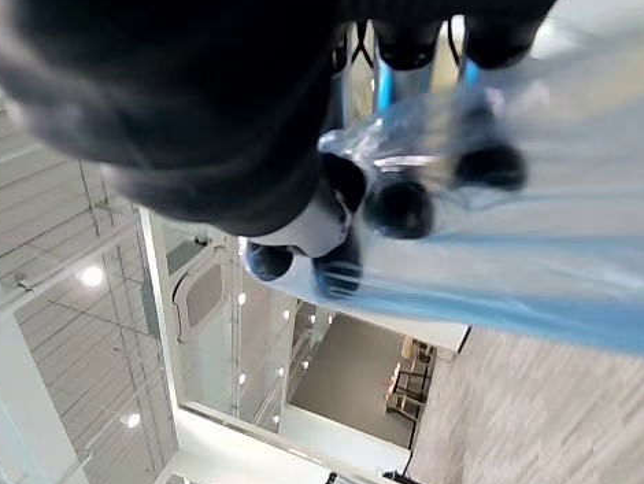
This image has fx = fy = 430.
### In this picture, how far from the camera is the spot at (196, 130)? [cm]
Along the camera's viewing axis, the spot at (196, 130) is 5.5 centimeters out.

### I want to know how far the spot at (477, 224) is from the spot at (196, 130). [cm]
The real-world distance between the spot at (477, 224) and the spot at (196, 130) is approximately 6.5 centimeters.

### Looking at this photo, what's the depth of the spot at (620, 333)? [cm]
From the viewpoint of this photo, the spot at (620, 333) is 9.3 centimeters away.

### What's the distance to the spot at (525, 217) from the camera position? [cm]
The distance from the camera to the spot at (525, 217) is 9.2 centimeters.

### am i right that the spot at (589, 414) is further from camera than the spot at (625, 217)
Yes or no?
yes

### Tell me the distance from the camera to the spot at (643, 29). [cm]
The camera is separated from the spot at (643, 29) by 9.9 centimeters.

### What's the distance from my viewpoint to the spot at (477, 224)? [cm]
The spot at (477, 224) sits 9.5 centimeters from the camera.

